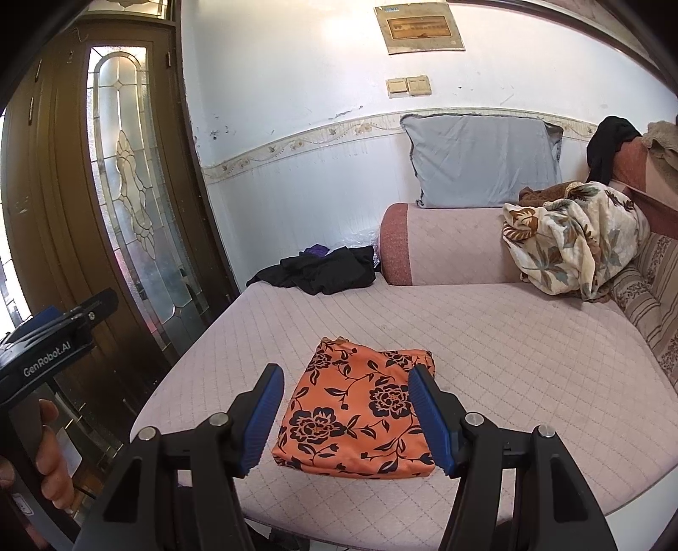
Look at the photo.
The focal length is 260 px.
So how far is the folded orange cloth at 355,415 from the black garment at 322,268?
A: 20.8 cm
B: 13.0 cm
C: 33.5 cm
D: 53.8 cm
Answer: D
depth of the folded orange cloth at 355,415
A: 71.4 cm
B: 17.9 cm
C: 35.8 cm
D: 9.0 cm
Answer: C
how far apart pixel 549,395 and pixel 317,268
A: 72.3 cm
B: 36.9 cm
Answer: A
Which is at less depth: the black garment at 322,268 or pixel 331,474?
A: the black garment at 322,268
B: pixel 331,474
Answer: B
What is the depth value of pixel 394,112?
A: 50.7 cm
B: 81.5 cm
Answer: B
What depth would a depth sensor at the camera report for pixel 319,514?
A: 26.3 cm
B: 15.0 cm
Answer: A
